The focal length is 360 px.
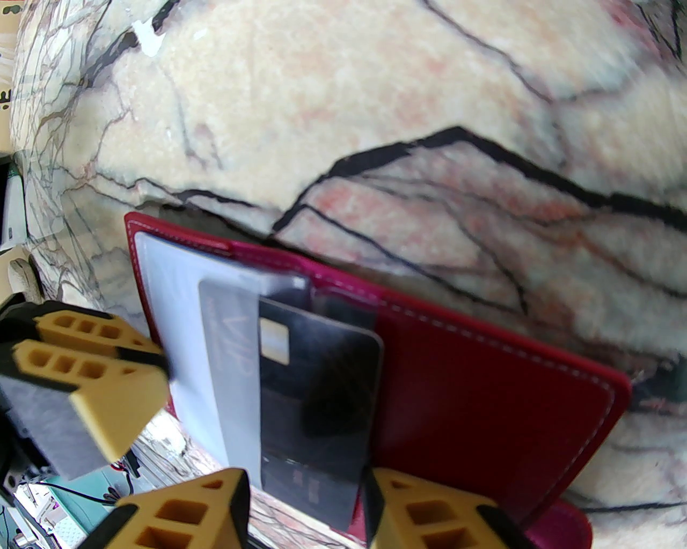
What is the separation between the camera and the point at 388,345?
3.01 inches

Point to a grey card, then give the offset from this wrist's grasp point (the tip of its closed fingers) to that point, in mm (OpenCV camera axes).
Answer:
(226,342), offset (-27, -30, 13)

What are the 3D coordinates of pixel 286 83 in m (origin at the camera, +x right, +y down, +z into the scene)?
(-0.005, -0.045, 0.074)

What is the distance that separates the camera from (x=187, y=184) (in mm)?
106

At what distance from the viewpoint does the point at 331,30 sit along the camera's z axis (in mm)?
63

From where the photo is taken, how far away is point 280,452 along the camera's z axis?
0.106 m

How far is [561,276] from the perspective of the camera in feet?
0.172

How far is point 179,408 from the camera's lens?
0.463 ft

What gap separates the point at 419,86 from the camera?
0.189 ft

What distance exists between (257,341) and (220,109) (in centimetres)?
6.4

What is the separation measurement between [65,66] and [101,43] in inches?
2.83

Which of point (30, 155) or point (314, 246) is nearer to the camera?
point (314, 246)

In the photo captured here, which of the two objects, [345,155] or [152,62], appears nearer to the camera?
[345,155]

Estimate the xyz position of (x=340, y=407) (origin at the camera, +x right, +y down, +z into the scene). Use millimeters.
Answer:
(7, 33, 86)

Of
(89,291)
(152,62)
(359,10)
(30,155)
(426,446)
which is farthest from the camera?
(30,155)

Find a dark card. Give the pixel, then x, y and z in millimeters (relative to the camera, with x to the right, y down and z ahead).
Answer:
(317,386), at (2, 28, 88)

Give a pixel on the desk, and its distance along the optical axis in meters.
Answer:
(375, 108), 0.065 meters

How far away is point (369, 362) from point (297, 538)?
13.0cm

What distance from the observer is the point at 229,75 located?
8.3 centimetres
